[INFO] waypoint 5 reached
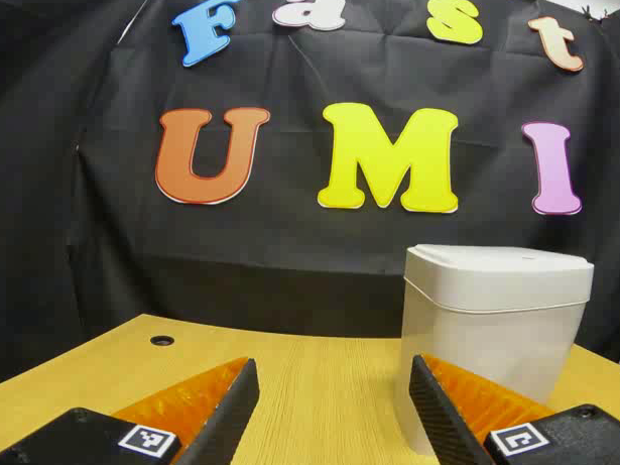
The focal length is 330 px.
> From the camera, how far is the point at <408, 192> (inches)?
~29.3 inches
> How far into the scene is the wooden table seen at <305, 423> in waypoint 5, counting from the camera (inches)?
~14.7 inches
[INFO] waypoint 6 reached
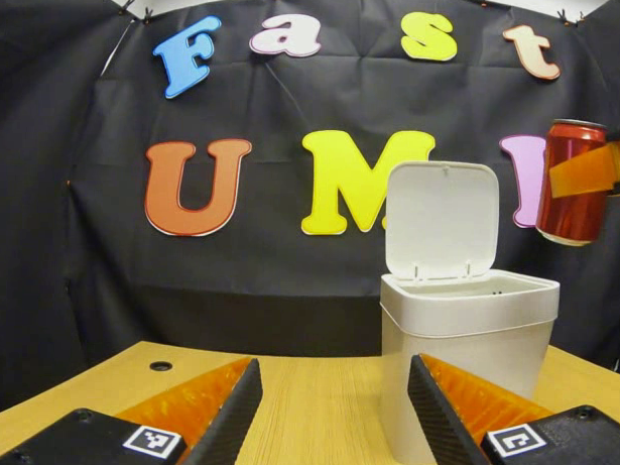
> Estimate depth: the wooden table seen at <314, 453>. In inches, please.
~13.6 inches
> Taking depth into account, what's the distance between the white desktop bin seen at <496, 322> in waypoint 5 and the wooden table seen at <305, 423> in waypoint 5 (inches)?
~11.9 inches
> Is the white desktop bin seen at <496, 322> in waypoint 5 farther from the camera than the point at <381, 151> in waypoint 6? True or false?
False
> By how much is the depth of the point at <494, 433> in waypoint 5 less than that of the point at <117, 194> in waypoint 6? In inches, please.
28.6 inches
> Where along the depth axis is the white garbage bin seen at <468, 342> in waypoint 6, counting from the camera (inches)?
~10.5 inches
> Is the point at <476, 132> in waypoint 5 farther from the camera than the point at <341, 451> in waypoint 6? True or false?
True
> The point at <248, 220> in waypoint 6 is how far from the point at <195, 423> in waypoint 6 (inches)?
~28.7 inches
